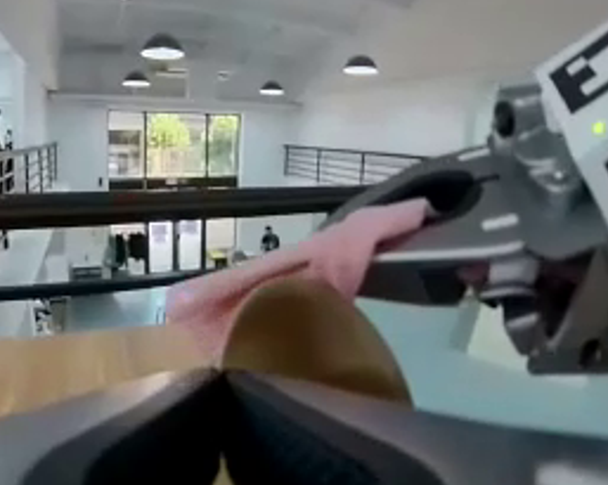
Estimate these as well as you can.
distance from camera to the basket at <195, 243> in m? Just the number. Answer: No basket in view
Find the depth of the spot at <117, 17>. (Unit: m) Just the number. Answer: 4.70
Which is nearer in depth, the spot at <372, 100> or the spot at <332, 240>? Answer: spot at <332, 240>
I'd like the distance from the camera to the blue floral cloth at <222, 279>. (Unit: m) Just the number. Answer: Not in this picture
